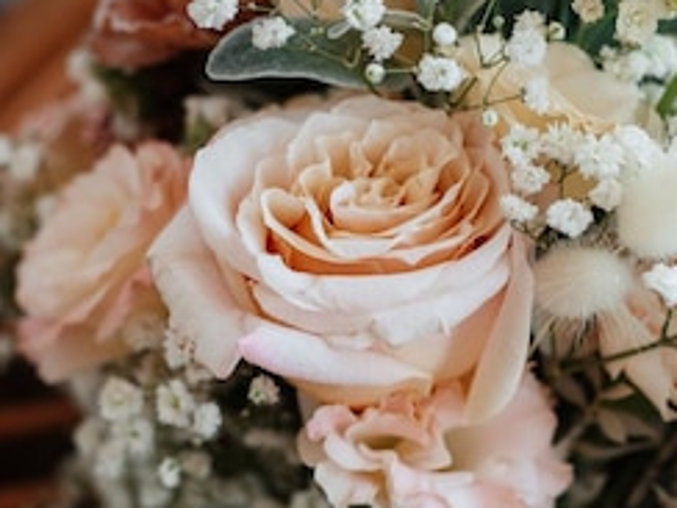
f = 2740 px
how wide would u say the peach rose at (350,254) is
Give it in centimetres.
Something like 7.5 cm.
